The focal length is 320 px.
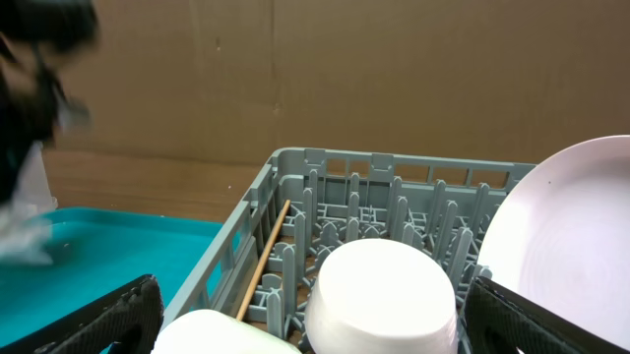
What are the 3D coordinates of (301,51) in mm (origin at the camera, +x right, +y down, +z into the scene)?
(-18, -214, 548)

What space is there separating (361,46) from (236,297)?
1.421 ft

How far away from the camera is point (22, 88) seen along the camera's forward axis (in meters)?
0.271

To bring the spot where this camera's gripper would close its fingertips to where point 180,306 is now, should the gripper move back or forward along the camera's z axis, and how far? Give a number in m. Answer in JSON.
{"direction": "forward", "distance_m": 0.102}

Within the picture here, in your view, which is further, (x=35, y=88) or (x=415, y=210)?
(x=415, y=210)

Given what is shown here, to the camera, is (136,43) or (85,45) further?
(136,43)

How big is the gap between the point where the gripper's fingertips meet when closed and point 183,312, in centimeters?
14.0

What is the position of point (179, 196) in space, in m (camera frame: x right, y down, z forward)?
(-0.221, 0.034, 0.532)

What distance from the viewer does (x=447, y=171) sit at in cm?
44.7

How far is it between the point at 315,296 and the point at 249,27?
0.476m

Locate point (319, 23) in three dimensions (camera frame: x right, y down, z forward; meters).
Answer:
(0.012, -0.252, 0.525)

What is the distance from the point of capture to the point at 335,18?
51.9 cm

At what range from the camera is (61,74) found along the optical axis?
63.4cm

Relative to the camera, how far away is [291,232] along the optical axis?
0.429 metres

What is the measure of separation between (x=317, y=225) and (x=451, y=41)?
36.3 cm

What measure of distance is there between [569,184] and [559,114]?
0.375 meters

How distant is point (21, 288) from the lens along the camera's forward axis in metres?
0.334

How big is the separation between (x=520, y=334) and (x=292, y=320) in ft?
0.816

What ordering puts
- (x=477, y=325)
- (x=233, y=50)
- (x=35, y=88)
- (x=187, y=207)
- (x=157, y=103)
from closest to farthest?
(x=477, y=325), (x=35, y=88), (x=187, y=207), (x=233, y=50), (x=157, y=103)

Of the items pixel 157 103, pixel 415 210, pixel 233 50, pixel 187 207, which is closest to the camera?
pixel 415 210

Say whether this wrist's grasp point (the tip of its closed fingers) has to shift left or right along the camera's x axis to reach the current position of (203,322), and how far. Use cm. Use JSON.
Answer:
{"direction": "left", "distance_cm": 5.6}

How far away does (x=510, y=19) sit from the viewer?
48.5cm

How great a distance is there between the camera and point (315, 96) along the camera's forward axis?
1.896ft

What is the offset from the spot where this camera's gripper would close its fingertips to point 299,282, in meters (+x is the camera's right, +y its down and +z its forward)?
(-0.013, 0.080, 0.247)

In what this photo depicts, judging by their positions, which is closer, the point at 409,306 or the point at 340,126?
the point at 409,306

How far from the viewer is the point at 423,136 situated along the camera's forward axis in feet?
1.897

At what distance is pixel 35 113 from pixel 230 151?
0.377m
